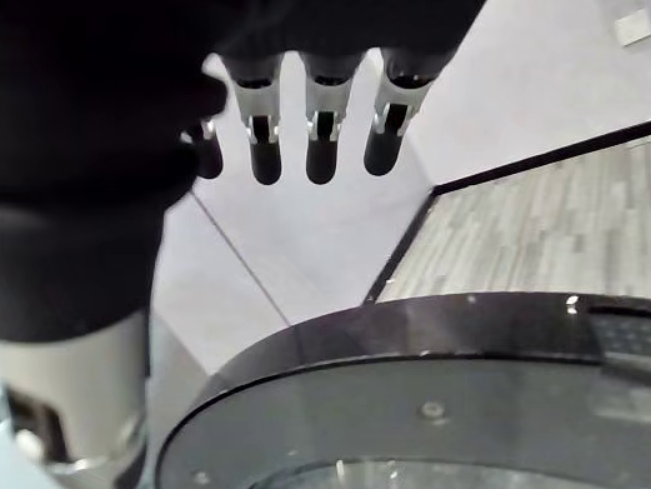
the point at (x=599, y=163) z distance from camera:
1.21m
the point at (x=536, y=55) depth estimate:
1.24m
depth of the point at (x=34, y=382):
0.06m
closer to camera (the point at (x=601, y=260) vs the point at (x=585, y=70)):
The point at (x=601, y=260)
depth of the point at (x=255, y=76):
0.13m
